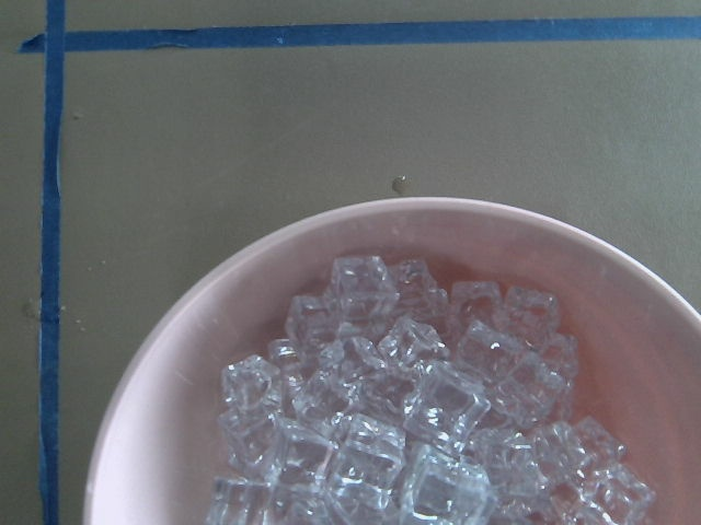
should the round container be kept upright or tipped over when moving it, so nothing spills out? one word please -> upright
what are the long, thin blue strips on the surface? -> they look like strips of blue tape.
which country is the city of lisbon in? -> lisbon is in portugal.
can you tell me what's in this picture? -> a pink bowl full of clear ice-like cubes sits on a grey-brown surface marked with strips of blue tape.
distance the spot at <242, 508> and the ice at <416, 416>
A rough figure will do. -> Approx. 0.08 m
